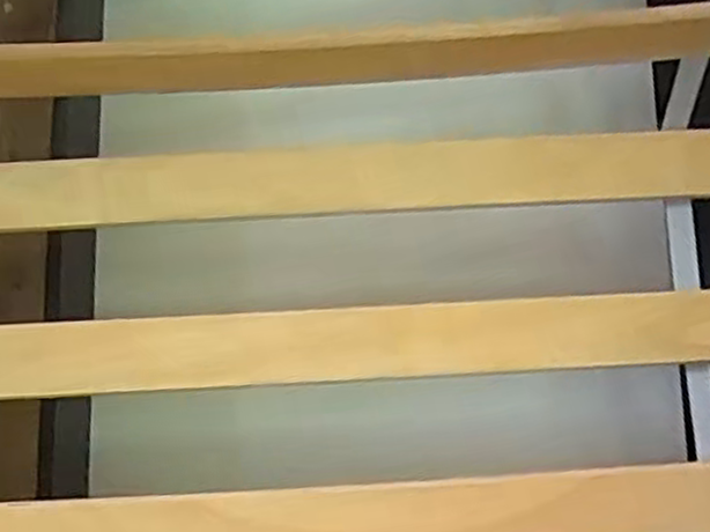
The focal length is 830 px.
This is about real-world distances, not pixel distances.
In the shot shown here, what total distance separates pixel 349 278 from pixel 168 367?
0.337 m

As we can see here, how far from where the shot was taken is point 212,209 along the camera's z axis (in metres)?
0.583

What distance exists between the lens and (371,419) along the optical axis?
2.722 ft

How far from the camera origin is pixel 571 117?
868 mm

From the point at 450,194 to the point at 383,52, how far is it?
12.1 cm

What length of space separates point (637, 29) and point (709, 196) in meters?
0.152

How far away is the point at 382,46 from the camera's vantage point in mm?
539

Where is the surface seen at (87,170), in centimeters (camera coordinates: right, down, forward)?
(-18.8, -6.6, 56.3)

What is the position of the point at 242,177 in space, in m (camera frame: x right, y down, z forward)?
(-0.081, -0.063, 0.585)

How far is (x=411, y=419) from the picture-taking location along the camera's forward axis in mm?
829

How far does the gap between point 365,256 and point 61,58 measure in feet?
1.391

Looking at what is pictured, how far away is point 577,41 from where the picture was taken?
562 millimetres

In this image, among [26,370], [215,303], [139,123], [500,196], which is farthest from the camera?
[215,303]

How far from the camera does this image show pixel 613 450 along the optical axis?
0.834 meters

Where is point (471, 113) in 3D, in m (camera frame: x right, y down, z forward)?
(0.115, -0.153, 0.842)

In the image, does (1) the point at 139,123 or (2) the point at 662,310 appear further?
(1) the point at 139,123

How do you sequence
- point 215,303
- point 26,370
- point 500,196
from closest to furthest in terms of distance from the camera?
point 26,370 → point 500,196 → point 215,303

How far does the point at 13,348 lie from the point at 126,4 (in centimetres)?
43.2

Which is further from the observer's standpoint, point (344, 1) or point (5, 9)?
point (344, 1)

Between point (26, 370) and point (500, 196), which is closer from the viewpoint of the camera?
point (26, 370)

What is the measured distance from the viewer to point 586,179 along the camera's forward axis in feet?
2.038

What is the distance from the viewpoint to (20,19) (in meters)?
0.822

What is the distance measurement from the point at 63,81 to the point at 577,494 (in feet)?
1.454
